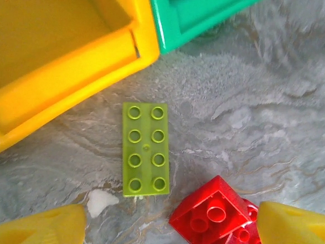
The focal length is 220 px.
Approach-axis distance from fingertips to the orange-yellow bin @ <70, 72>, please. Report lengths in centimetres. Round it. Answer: I'd say 5 centimetres.
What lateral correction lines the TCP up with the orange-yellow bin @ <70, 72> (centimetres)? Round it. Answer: 6 centimetres left or so.
